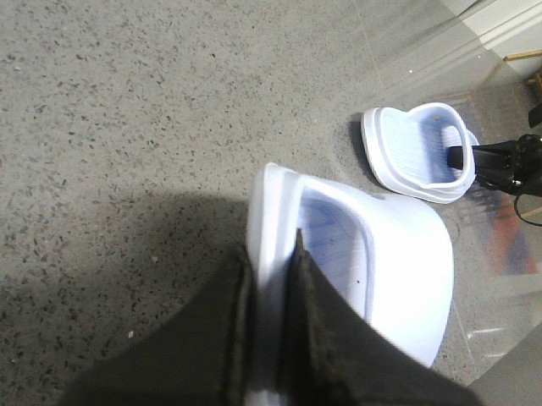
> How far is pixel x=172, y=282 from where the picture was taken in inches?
7.9 inches
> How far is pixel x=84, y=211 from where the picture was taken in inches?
7.2 inches
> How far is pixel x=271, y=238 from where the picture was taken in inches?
4.8 inches
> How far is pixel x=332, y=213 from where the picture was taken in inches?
6.6 inches
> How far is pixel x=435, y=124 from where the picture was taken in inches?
19.0 inches
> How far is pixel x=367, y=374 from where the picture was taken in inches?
2.5 inches
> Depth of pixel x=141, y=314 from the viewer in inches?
7.3 inches
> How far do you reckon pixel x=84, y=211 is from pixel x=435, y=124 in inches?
16.2 inches
